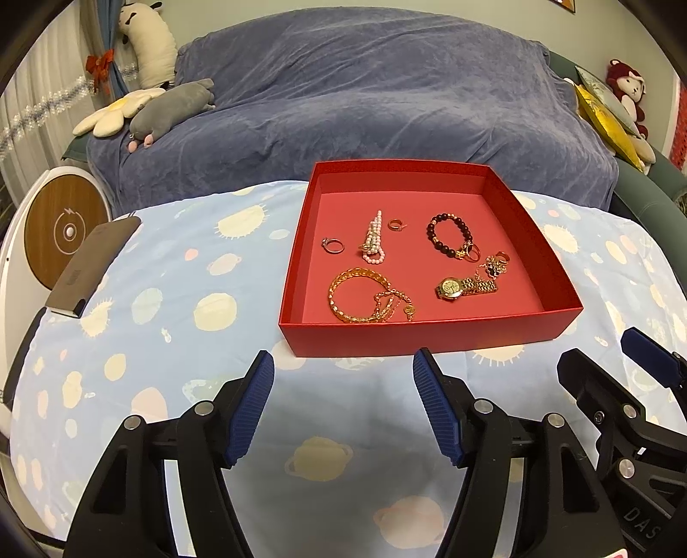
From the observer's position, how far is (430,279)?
24.6 centimetres

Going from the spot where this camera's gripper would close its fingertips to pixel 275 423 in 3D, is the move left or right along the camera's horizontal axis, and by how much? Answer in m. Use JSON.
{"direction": "left", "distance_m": 0.049}

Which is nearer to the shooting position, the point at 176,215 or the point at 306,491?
the point at 306,491

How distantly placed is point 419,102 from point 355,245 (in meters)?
0.75

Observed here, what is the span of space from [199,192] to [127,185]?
0.37 m

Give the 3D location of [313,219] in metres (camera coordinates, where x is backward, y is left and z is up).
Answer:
(-0.294, 0.036, 0.079)

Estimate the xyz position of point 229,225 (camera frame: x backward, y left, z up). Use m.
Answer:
(-0.314, 0.149, 0.081)

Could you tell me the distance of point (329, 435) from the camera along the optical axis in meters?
0.16

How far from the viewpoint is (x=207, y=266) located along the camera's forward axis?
27.3 centimetres

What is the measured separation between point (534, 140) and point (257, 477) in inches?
41.47

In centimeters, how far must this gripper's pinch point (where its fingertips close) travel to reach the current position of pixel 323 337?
4.7

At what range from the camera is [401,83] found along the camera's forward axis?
0.82 meters

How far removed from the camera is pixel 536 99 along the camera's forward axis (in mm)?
734

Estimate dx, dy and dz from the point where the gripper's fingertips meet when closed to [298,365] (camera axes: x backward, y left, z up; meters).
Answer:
(-0.068, 0.036, -0.024)

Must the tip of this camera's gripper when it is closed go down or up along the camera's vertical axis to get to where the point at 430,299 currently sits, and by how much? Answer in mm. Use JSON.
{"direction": "up", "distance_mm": 25}

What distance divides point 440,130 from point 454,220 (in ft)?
1.77

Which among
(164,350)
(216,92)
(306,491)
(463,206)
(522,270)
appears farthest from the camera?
(216,92)

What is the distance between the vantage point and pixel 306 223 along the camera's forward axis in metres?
0.26

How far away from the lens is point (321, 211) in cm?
32.3

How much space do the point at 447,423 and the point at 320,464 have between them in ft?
0.39

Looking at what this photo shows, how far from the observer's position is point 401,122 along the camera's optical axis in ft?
2.14

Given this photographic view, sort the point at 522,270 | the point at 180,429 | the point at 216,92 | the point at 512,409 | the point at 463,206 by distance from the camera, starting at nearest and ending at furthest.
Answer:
the point at 180,429, the point at 512,409, the point at 522,270, the point at 463,206, the point at 216,92

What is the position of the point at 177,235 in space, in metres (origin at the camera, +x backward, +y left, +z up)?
(-0.319, 0.237, 0.076)

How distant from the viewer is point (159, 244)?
310mm

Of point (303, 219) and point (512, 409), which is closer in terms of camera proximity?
point (512, 409)

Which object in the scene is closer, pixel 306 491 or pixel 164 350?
pixel 306 491

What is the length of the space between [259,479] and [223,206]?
345 mm
